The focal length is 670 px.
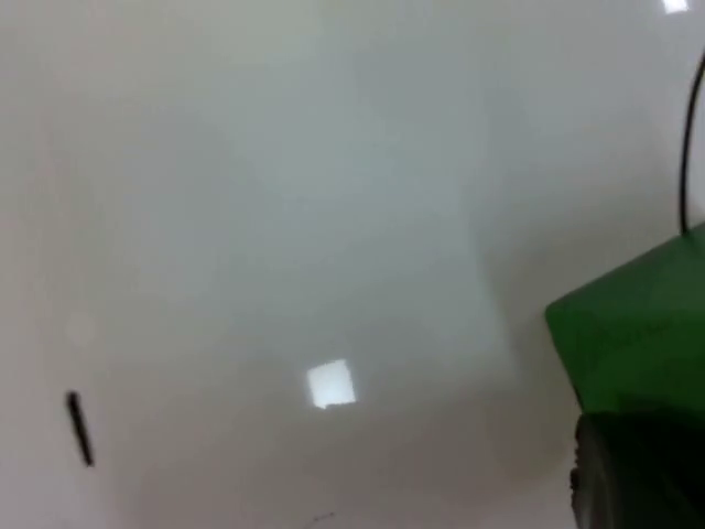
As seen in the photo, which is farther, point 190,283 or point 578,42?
point 578,42

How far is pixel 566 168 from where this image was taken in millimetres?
146

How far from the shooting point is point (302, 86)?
128 millimetres

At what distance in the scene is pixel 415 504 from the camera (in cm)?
12.9

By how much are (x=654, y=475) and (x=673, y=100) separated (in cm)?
9.9

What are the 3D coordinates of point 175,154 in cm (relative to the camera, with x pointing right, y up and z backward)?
(-3.2, 2.1, -11.9)

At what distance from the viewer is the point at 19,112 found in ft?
0.364

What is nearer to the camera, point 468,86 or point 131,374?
point 131,374

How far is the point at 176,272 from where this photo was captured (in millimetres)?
117

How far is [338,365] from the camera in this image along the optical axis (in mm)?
126

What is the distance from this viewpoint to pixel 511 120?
142mm

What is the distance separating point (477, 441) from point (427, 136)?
0.062 metres

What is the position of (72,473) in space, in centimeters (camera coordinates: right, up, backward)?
(-4.6, -3.2, -11.0)

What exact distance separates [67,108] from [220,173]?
2.7 cm

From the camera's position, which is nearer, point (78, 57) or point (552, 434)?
point (78, 57)

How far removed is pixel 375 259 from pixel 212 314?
0.033 meters

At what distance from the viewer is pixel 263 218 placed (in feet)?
0.404

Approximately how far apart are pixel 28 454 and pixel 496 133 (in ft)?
0.344

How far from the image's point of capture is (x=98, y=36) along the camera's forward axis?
0.116 metres

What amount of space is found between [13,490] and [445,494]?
75mm

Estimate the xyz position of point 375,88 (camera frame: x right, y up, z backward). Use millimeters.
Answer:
(4, 37, -133)
